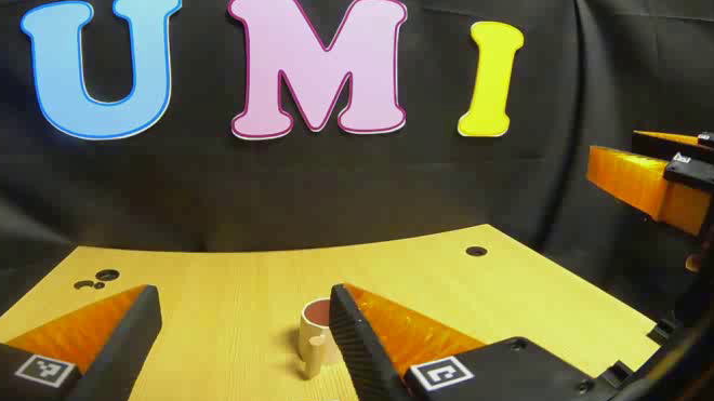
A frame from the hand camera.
### So how far away from us is the desktop located at <229, 302> in this picture? Tell me briefly.
Approximately 568 mm.

### depth of the cup located at <315, 337>
Answer in a sentence.
The cup located at <315, 337> sits about 395 mm away.

### Guess how far the spot at pixel <50, 189> is from the lens. Answer in a sentence.
That's 500 mm.

### Say the depth of the spot at pixel <42, 267>. Answer in a sentence.
Its depth is about 550 mm.

